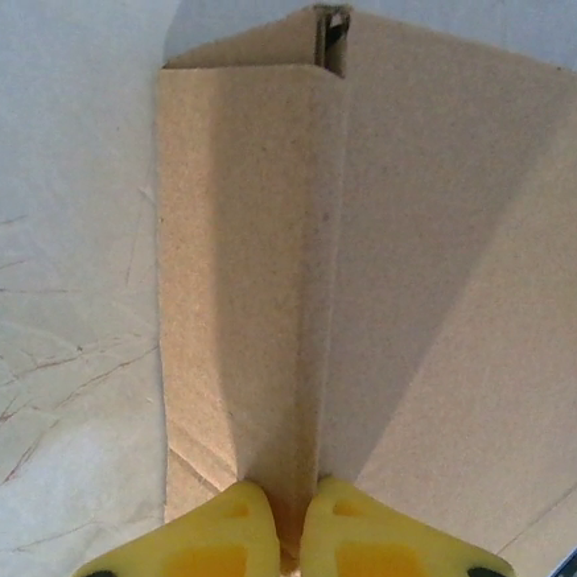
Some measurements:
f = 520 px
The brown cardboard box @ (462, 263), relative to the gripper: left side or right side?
That's right.
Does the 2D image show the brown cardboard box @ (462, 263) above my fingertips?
Yes.
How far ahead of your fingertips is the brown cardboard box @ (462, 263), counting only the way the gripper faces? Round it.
It's 1 inch.
